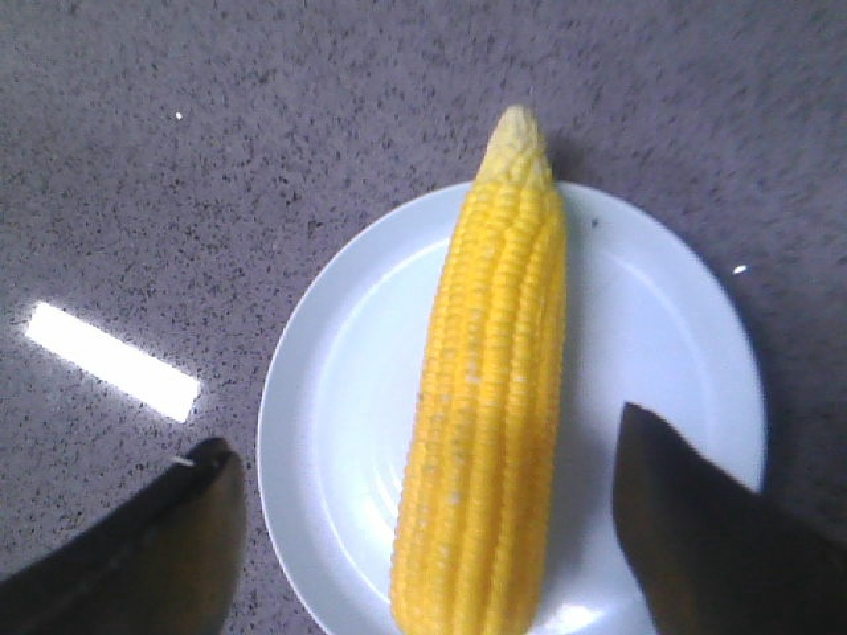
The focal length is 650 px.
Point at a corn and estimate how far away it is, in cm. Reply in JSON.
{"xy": [474, 503], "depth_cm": 19.7}
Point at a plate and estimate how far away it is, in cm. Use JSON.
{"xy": [657, 340], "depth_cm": 22.6}
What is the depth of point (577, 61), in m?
0.276
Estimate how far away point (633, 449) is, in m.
0.107
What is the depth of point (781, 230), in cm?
22.8
